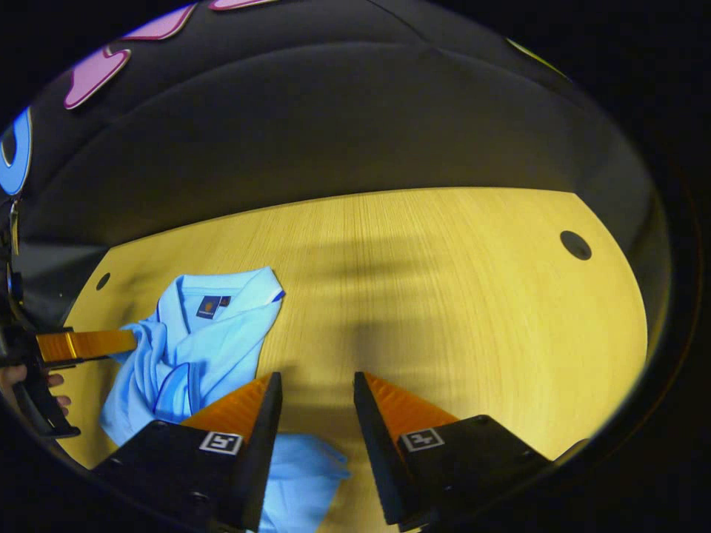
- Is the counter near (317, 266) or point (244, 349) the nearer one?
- Point (244, 349).
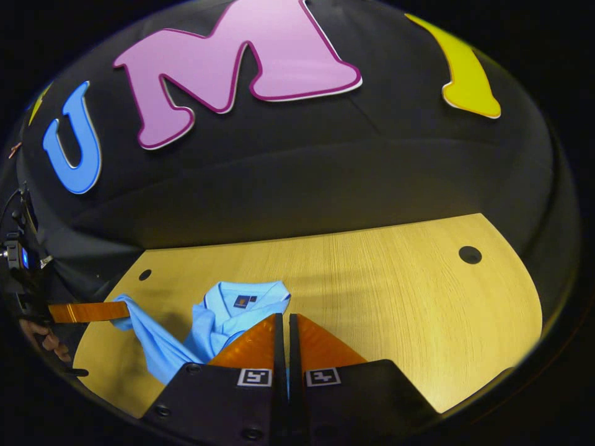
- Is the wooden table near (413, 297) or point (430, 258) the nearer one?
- The wooden table near (413, 297).
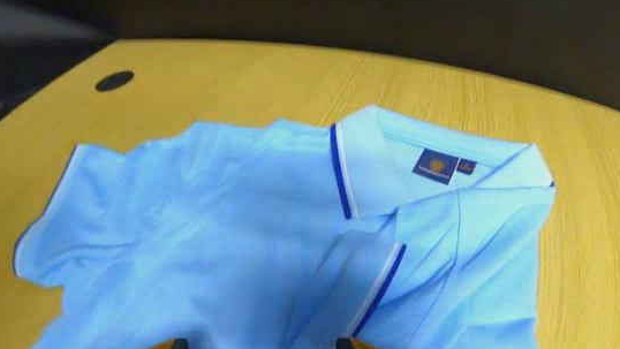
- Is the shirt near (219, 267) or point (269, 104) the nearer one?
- The shirt near (219, 267).
